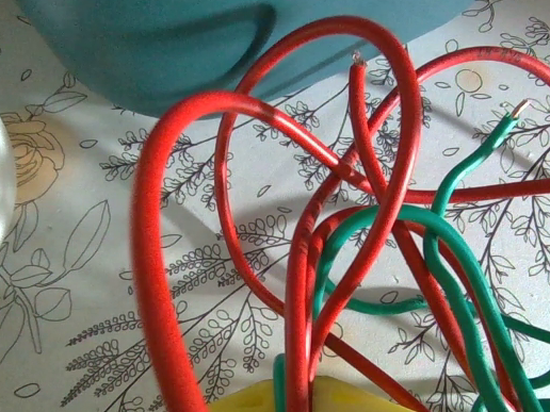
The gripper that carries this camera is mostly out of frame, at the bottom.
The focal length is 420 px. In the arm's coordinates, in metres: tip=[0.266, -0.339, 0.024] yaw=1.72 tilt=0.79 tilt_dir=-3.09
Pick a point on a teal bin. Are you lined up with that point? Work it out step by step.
Teal bin: pixel (148, 50)
Where the gripper would land if it went straight down: (298, 400)
Error right in the picture: about -0.033 m
Error up in the picture: about 0.070 m
Picture right, in the arm's axes = (cos(yaw), sin(yaw)) = (cos(1.72), sin(1.72)) = (-0.149, 0.989)
Picture up, in the arm's axes = (-sin(yaw), cos(yaw)) = (-0.989, -0.149)
Move = error right * picture right + error up * picture up = -0.033 * (-0.149, 0.989) + 0.070 * (-0.989, -0.149) = (-0.064, -0.043) m
New position = tip + move = (0.266, -0.339) + (-0.064, -0.043) = (0.202, -0.382) m
Length of the move = sqrt((-0.064)^2 + (-0.043)^2) = 0.077 m
Lined up (within 0.02 m)? 0.077 >= 0.02, so no
